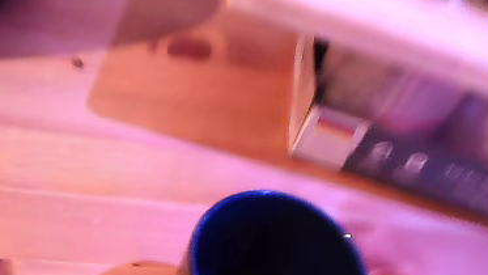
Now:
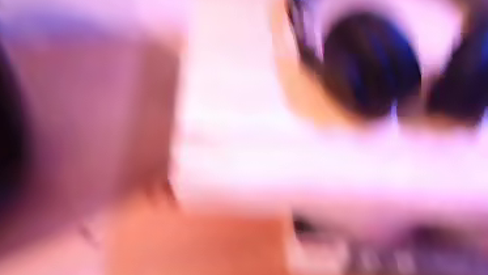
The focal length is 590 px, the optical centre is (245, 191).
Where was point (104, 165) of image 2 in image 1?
[107, 8]
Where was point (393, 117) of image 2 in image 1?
out of view
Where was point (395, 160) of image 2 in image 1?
[459, 26]
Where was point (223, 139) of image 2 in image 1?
out of view
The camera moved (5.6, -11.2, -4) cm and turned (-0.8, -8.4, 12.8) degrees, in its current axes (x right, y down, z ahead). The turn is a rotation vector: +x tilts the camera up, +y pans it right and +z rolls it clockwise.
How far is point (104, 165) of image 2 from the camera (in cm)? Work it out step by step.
In image 1: (107, 8)
Lens distortion: small
With the camera's turn undone = (107, 8) rotated by (0.8, 8.4, -12.8) degrees = (158, 29)
Shift in y = 29 - 165 = -136 px
Pixels from centre = 29 - 191 = -162 px
Depth = (focal length * move down - pixels from centre * move ahead) / shift = (590 * (-11.2) - (-162) * (-4)) / (-136) = (-6608 - 648) / (-136) = -7256 / (-136) = 53.4 cm
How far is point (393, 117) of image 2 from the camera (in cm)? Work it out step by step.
In image 1: out of view, so can't triangulate
Depth by eye: about 38.3 cm
